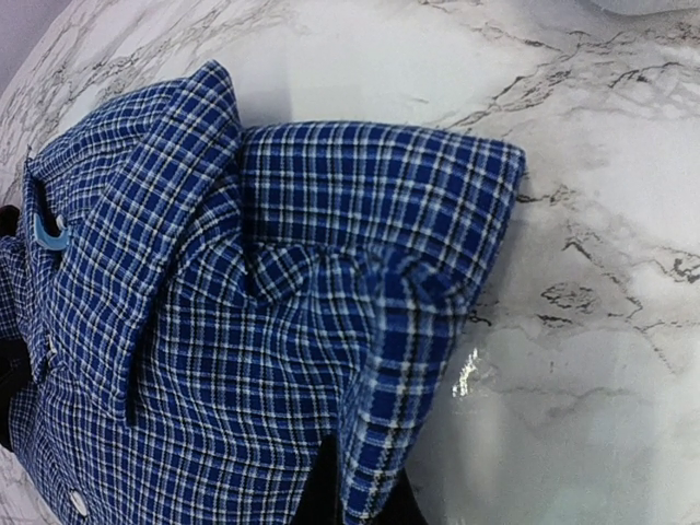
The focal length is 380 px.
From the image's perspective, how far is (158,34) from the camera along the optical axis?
177 millimetres

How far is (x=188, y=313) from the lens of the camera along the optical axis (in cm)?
9.9

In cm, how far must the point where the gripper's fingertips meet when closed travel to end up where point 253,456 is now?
2.6

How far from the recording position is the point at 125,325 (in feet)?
0.32

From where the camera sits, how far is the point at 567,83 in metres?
0.09

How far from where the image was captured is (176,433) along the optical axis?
0.323ft

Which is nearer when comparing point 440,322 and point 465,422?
point 440,322

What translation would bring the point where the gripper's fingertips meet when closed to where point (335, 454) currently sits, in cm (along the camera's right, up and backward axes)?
(-0.2, 0.7, 1.4)

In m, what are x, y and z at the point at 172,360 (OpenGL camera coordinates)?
(-0.049, -0.029, -0.099)

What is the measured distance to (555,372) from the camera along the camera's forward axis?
0.09 meters

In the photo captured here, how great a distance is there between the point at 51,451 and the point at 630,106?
26.2cm

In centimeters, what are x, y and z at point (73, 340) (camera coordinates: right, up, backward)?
(-9.0, -2.7, -10.3)

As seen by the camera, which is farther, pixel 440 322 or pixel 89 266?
pixel 89 266

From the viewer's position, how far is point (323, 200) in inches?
3.83

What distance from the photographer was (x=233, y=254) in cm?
9.8

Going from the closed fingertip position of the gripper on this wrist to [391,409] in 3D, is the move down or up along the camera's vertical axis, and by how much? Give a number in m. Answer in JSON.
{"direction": "up", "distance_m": 0.025}

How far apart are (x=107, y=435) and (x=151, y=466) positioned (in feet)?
0.07

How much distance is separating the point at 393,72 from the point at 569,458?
0.421 feet

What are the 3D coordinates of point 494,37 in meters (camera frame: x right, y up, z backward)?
(0.049, 0.071, -0.099)

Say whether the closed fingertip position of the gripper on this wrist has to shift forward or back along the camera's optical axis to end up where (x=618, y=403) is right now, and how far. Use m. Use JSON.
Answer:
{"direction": "back", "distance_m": 0.017}

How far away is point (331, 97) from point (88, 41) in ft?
0.88

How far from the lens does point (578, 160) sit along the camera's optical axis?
0.286 feet

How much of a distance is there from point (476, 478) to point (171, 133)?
13.1 centimetres

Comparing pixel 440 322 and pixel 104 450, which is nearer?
pixel 440 322

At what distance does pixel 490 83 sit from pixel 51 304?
164 mm
